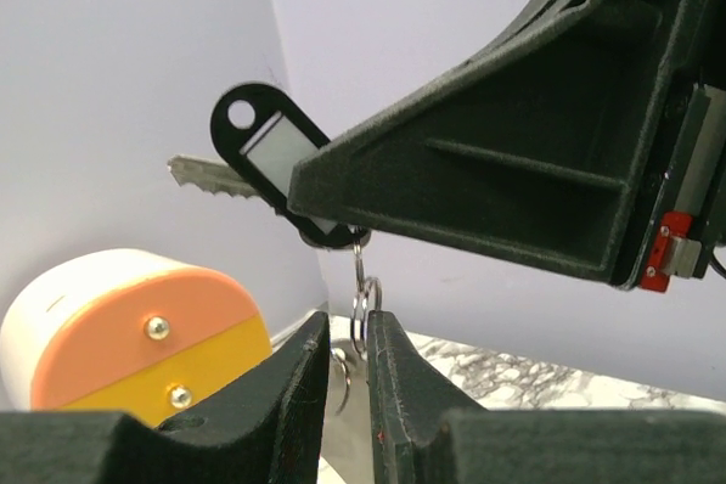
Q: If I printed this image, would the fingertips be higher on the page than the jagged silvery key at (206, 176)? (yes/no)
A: no
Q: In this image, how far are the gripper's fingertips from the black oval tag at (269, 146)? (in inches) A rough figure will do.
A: approximately 2 inches
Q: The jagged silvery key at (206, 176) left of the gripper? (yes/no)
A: yes
